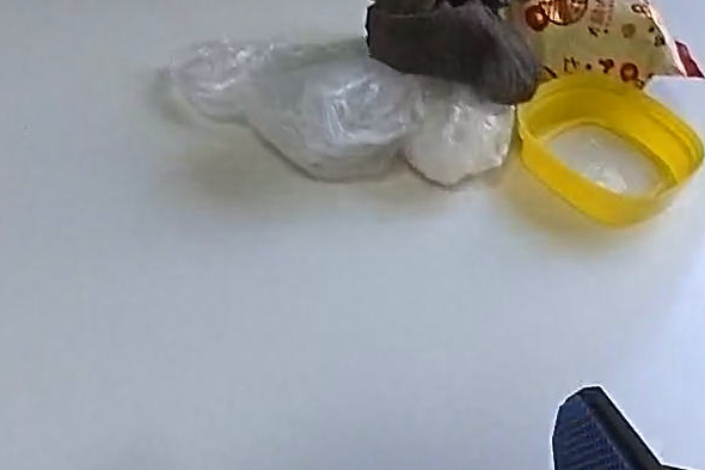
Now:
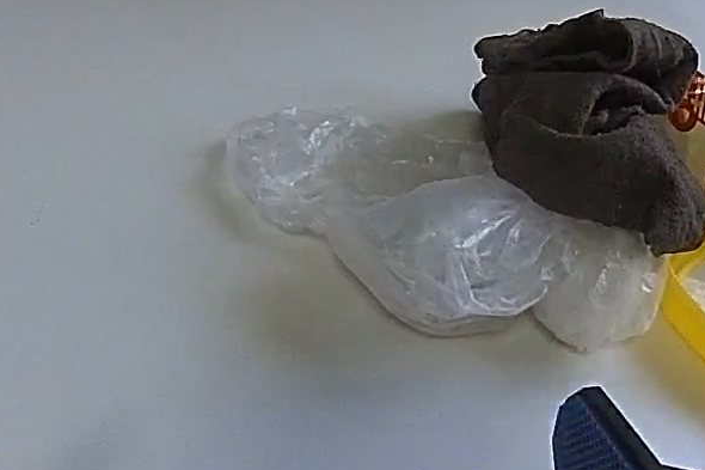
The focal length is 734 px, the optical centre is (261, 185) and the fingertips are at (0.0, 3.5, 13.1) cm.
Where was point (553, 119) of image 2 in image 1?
[405, 10]
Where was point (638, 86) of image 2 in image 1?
out of view
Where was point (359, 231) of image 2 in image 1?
[263, 99]
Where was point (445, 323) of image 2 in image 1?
[332, 162]
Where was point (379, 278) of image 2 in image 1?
[285, 139]
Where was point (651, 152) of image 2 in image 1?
[475, 19]
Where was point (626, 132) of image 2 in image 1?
[457, 9]
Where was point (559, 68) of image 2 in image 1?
out of view
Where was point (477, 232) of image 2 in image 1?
[345, 86]
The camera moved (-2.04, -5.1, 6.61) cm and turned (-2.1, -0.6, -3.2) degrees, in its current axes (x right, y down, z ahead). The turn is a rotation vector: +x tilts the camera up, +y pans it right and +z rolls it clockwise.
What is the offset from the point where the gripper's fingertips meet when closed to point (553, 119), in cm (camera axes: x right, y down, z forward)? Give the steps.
In image 1: (405, 10)
Lens distortion: significant, but it mostly cancels in the depth
Without the rotation = (405, 10) rotated by (2.1, 0.6, 3.2) degrees = (425, -10)
Disparity in y = -10 - 119 = -129 px
Pixels from centre = -10 - 185 = -195 px
Depth = (focal length * move down - pixels from centre * move ahead) / disparity = (734 * (-5.1) - (-195) * 6.61) / (-129) = (-3743.4 - (-1288.95)) / (-129) = -2454.45 / (-129) = 19.0 cm
Right of the camera ~ 8.0 cm
Down from the camera ~ -1.8 cm
Offset = (right, down, depth) - fingertips = (8.0, -1.8, 19.0) - (0.0, 3.5, 13.1) = (8.0, -5.3, 5.9) cm
If I closed now, would that point be between the fingertips? no
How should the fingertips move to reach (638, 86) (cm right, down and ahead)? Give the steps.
In image 1: out of view, so can't triangulate
Estimated depth ~ 18.5 cm
Right of the camera ~ 10.6 cm
Down from the camera ~ -2.8 cm
Offset = (right, down, depth) - fingertips = (10.6, -2.8, 18.5) - (0.0, 3.5, 13.1) = (10.6, -6.3, 5.4) cm
If I closed now, would that point be between the fingertips? no
